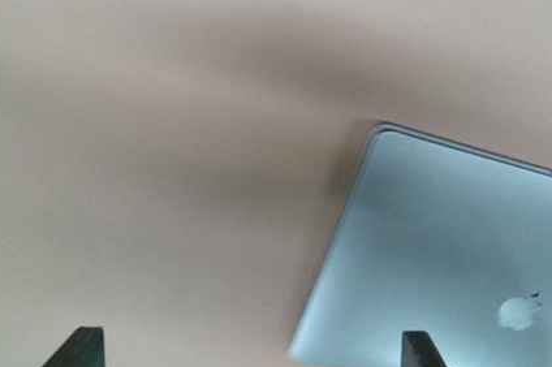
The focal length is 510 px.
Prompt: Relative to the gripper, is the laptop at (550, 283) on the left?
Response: No

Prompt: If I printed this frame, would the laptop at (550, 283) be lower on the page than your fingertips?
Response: No

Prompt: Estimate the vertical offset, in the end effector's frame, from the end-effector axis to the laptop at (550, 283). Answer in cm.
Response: 5.6 down

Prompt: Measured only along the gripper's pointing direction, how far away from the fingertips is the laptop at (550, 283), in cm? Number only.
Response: 20.5

